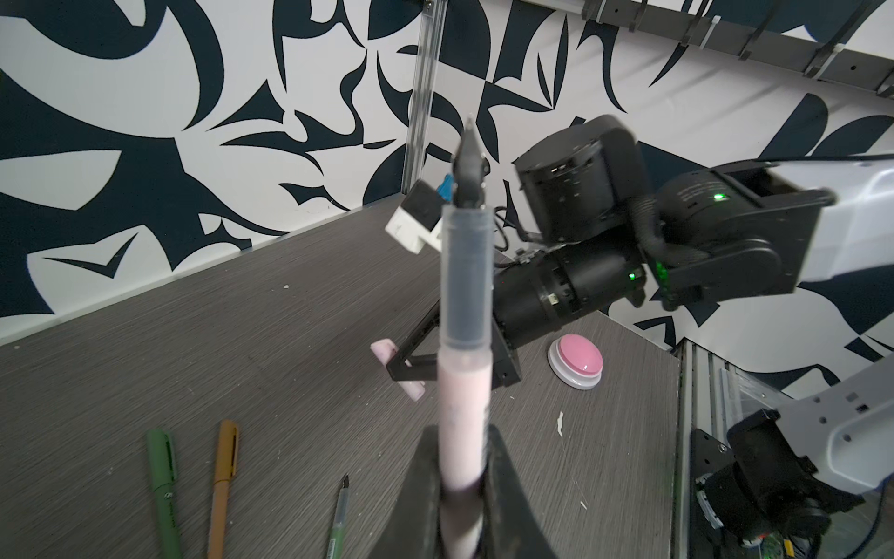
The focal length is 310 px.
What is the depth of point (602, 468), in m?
0.400
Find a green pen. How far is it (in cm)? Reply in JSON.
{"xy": [163, 466], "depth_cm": 29.4}
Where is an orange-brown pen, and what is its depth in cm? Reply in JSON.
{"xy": [227, 439], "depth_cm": 32.1}
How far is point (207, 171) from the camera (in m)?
0.472
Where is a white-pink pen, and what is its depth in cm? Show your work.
Pixel: (476, 288)
Endpoints: (440, 339), (491, 339)
Size in pixels = 491 − 440 = 51 px
True size ≈ 1.0 cm
Depth = focal length × true size ÷ size in pixels = 310 × 1.0 ÷ 51 = 6.1 cm
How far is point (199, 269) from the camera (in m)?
0.506
